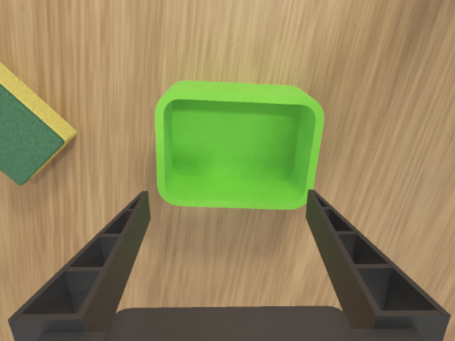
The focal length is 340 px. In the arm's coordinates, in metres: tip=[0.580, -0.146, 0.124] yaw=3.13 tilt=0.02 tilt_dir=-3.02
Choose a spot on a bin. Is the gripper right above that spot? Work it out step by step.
Bin: at (237, 145)
Spot straight below the gripper: (224, 133)
Offset right in the picture ≈ 0.011 m
Offset up in the picture ≈ -0.012 m
Picture right, in the arm's axes = (cos(yaw), sin(yaw)) = (cos(3.13), sin(3.13)) = (-1.000, 0.012)
Picture up, in the arm's axes = (-sin(yaw), cos(yaw)) = (-0.012, -1.000)
Move = offset right × picture right + offset up × picture up = 0.011 × (-1.000, 0.012) + (-0.012) × (-0.012, -1.000) = (-0.011, 0.012) m
Goal = tip + move = (0.580, -0.146) + (-0.011, 0.012) = (0.569, -0.134) m
Distance to move = √((-0.011)² + 0.012²) = 0.016 m
Lined up (within 0.02 m)? 0.016 < 0.02, so yes
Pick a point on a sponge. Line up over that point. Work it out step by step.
Sponge: at (28, 130)
Spot straight below the gripper: (224, 133)
Offset right in the picture ≈ -0.159 m
Offset up in the picture ≈ 0.014 m
Picture right, in the arm's axes = (cos(yaw), sin(yaw)) = (cos(3.13), sin(3.13)) = (-1.000, 0.012)
Picture up, in the arm's axes = (-sin(yaw), cos(yaw)) = (-0.012, -1.000)
Move = offset right × picture right + offset up × picture up = -0.159 × (-1.000, 0.012) + 0.014 × (-0.012, -1.000) = (0.159, -0.016) m
Goal = tip + move = (0.580, -0.146) + (0.159, -0.016) = (0.739, -0.162) m
Distance to move = √(0.159² + (-0.016)²) = 0.160 m
Already lined up (within 0.02 m)? 0.160 ≥ 0.02, so no
